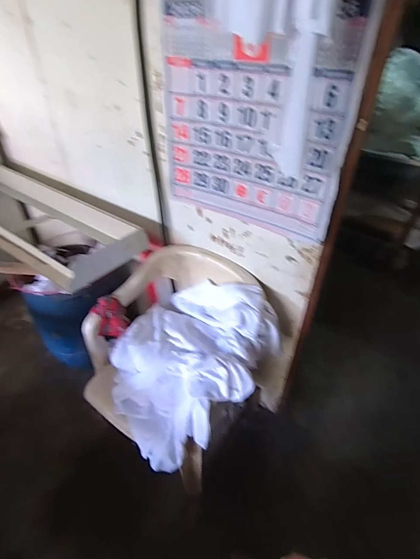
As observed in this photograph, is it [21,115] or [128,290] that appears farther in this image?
[21,115]

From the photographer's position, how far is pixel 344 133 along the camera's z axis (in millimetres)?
633

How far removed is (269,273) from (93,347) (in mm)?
673

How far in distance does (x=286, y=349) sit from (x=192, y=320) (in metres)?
0.38

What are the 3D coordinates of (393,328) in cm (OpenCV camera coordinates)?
(110.5, 29.5, 173.2)

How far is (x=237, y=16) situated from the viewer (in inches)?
17.41

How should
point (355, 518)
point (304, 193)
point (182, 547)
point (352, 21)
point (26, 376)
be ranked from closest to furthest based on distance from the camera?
point (352, 21) → point (304, 193) → point (355, 518) → point (182, 547) → point (26, 376)

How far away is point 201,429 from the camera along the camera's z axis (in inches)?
33.49

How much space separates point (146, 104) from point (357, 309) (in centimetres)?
170.6

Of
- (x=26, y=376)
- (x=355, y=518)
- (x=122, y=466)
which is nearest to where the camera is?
(x=355, y=518)

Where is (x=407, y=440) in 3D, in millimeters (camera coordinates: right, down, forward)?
(1053, 854, 1548)

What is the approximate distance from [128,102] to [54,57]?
0.42 metres

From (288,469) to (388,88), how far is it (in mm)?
2629

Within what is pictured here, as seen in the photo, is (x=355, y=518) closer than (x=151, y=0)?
No

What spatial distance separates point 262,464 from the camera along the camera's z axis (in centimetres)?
112.9

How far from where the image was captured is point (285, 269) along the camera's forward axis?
0.96 metres

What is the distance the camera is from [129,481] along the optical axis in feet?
3.97

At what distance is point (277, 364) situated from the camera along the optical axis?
4.063 feet

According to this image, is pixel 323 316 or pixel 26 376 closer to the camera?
pixel 26 376

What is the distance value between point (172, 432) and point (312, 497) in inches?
20.12

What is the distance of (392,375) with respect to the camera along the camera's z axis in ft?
5.57

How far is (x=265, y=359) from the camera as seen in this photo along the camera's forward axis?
4.216ft

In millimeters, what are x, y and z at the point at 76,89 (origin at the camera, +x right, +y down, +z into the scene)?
(-501, -726, 1163)
